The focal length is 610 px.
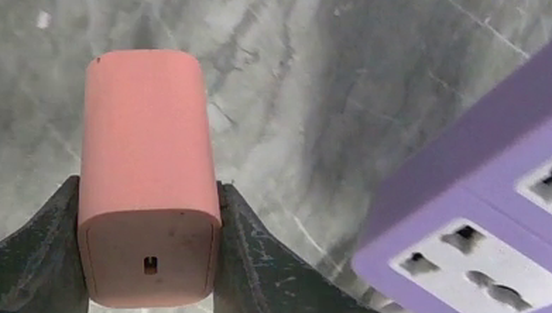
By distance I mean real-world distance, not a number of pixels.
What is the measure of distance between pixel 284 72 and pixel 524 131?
75 mm

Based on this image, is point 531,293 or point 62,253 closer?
point 62,253

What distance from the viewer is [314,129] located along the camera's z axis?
0.20 m

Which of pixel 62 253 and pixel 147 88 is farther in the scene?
pixel 147 88

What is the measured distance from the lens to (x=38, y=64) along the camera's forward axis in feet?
0.51

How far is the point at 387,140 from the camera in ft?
0.69

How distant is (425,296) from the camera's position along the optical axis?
18.3cm

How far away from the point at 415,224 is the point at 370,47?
2.39 inches

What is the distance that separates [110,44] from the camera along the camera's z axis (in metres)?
0.16

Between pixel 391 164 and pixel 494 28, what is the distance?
56mm

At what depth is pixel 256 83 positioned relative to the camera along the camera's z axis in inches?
7.23

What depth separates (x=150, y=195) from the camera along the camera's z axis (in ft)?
0.35

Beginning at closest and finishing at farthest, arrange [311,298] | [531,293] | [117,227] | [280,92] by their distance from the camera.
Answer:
[311,298], [117,227], [531,293], [280,92]

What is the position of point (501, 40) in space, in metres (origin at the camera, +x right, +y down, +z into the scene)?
(0.075, -0.039, 0.215)

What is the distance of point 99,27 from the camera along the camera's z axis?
0.519 feet

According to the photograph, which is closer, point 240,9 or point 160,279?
point 160,279

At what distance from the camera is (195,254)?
0.385ft

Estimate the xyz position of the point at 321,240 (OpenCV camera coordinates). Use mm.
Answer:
(14, 28, 215)

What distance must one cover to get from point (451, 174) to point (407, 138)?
0.204 ft

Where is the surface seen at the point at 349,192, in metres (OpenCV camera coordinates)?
(0.024, 0.012, 0.213)

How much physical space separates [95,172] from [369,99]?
4.44 inches

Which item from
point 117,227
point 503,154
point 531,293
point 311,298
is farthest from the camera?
point 531,293

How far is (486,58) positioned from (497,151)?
8.7cm
